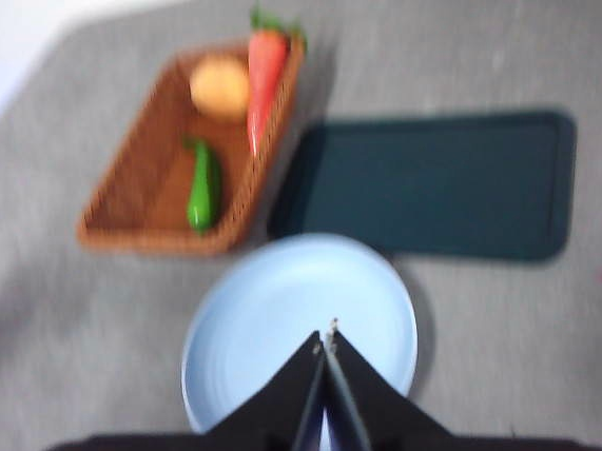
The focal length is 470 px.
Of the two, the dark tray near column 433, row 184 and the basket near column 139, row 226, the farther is the basket.
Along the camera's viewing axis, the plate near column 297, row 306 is 0.422 metres out.
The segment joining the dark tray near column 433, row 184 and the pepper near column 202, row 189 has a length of 0.226 metres.
